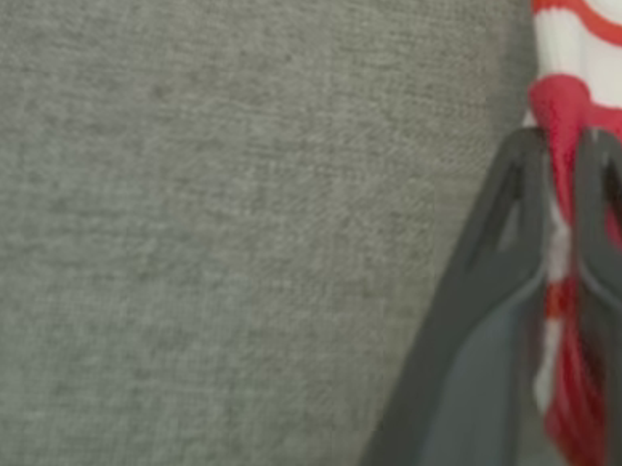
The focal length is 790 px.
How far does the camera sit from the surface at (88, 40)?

Approximately 11.8 centimeters

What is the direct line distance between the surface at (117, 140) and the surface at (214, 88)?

Approximately 1.4 centimeters

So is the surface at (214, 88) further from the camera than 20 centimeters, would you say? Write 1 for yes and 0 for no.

0

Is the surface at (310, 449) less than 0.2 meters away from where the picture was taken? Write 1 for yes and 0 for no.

1

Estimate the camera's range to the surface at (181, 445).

Approximately 9.8 centimeters

